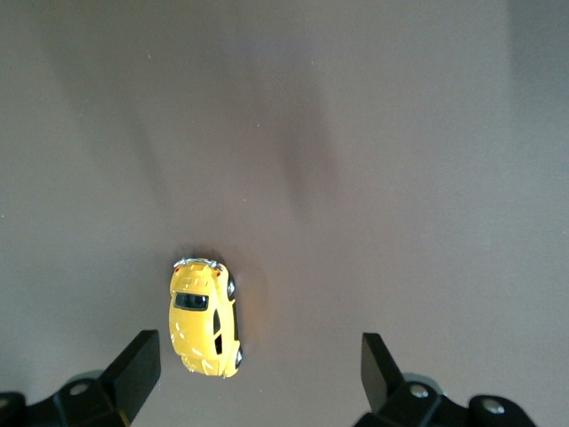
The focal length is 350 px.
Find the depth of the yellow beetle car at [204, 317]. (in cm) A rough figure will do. Estimated at 24 centimeters.
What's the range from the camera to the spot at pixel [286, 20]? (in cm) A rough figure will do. Depth: 19 centimeters.
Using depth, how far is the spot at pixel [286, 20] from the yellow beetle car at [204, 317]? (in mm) Roughly 196 millimeters in a straight line.
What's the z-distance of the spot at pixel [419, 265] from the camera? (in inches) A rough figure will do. It's about 9 inches away.
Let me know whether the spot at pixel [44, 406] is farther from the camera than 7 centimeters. Yes
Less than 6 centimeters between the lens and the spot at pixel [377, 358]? No
